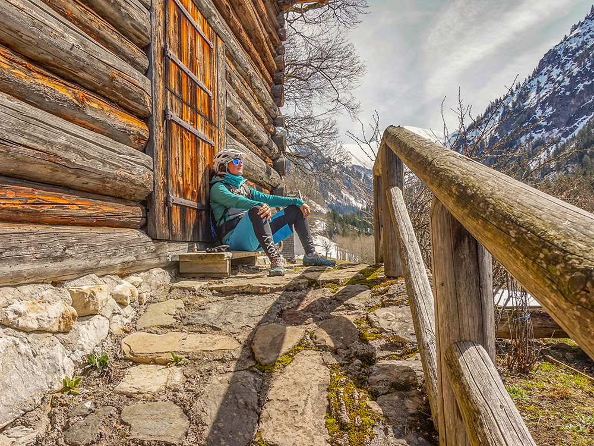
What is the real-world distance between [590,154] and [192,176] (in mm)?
73909

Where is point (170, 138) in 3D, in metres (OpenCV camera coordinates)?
(-1.22, -0.81, 3.27)

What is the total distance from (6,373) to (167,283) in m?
1.57

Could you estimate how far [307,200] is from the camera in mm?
20562

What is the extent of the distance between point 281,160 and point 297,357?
573 centimetres

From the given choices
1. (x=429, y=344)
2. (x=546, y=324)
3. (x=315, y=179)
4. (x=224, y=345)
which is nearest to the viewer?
(x=429, y=344)

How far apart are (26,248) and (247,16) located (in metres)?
5.08

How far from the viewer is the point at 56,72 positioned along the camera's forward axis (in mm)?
2115

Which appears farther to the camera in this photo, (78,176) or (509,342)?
(509,342)

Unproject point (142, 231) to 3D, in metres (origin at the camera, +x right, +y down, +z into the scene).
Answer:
(-1.29, 0.07, 2.84)

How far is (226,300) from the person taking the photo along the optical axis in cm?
270

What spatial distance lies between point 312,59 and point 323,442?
12.7 meters

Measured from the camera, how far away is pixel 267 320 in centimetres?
234

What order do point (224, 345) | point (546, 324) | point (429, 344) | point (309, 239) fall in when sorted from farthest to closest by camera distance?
1. point (309, 239)
2. point (546, 324)
3. point (224, 345)
4. point (429, 344)

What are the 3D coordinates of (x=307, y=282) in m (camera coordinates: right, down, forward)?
(0.09, 0.53, 3.03)

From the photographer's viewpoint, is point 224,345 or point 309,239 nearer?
point 224,345

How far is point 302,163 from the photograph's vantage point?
13.5m

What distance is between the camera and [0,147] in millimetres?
1644

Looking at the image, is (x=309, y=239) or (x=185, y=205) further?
(x=309, y=239)

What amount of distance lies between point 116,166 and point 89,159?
249 mm

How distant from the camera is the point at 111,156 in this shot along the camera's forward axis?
2.45 meters

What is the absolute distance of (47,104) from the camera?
1.99 m

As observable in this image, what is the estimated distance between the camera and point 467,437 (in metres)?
1.03
